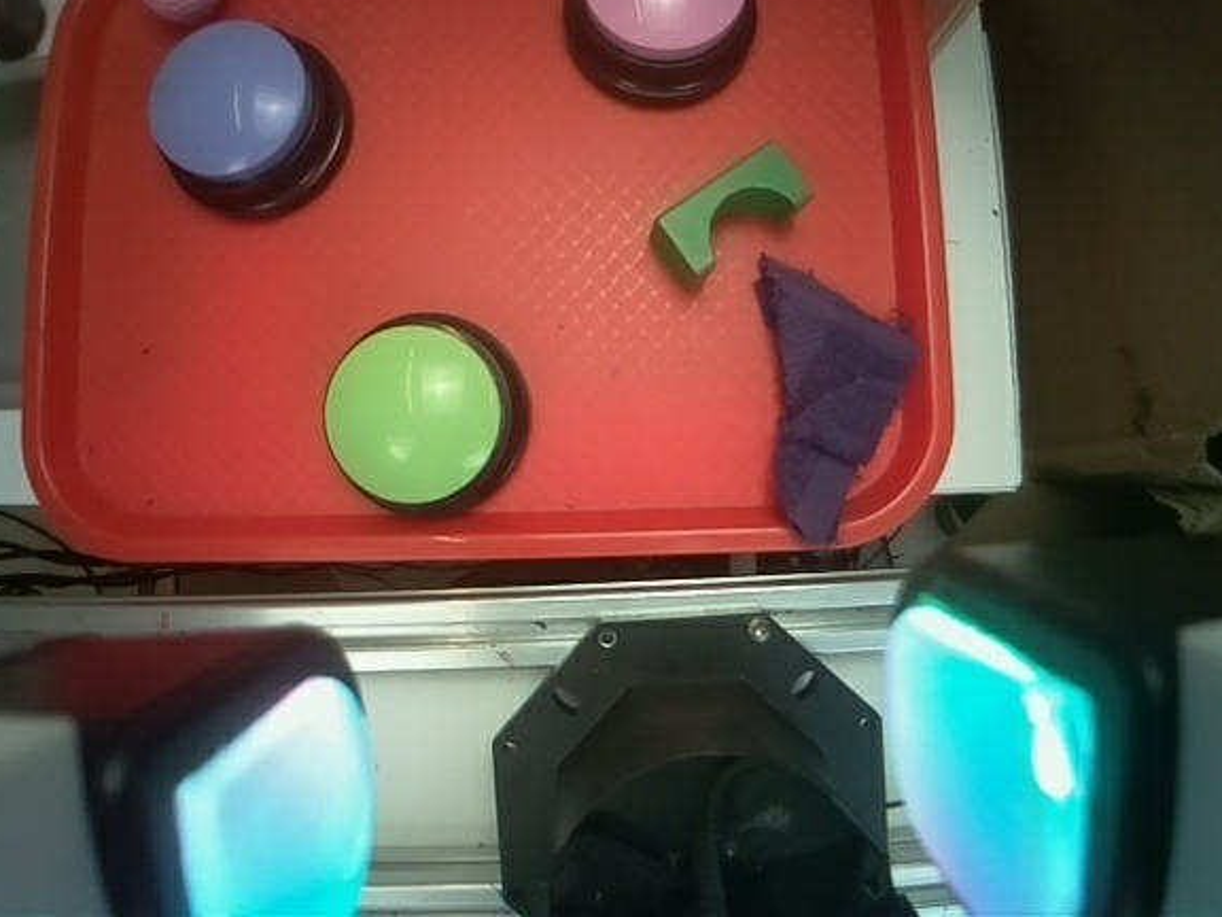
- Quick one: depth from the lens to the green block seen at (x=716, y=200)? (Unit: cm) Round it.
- 28cm.
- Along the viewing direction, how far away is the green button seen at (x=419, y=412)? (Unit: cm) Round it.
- 27cm.
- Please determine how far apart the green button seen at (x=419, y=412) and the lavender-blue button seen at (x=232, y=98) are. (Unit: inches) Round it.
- 6in.
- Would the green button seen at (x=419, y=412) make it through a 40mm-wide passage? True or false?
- False.
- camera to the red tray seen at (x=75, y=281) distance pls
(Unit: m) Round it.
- 0.30m.
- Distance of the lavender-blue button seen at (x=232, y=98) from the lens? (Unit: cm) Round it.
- 28cm.
